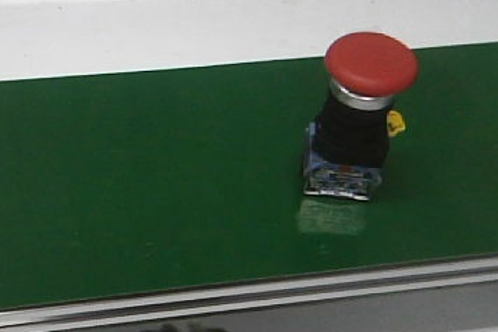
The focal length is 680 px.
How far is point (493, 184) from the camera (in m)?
0.348
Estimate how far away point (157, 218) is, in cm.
32.9
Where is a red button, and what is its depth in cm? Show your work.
Location: (369, 63)
Edge pixels: (326, 64), (418, 64)
Size in the image = 418 - 326 = 92 px
Actual size: about 3.9 cm
Depth = focal length * actual size / size in the image = 680 * 3.9 / 92 = 28.8 cm
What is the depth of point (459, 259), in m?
0.320
